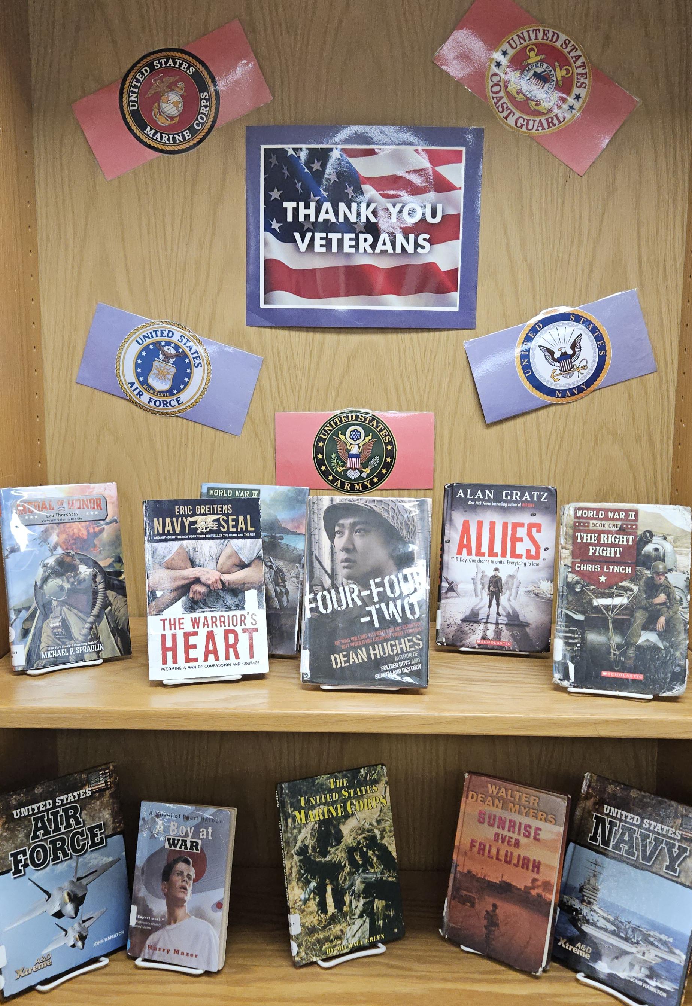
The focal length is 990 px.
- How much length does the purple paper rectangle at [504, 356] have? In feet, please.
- about 0.7ft
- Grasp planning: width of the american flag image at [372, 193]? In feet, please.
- about 0.8ft
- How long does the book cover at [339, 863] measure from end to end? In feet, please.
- about 0.7ft
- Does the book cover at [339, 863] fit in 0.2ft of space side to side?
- no
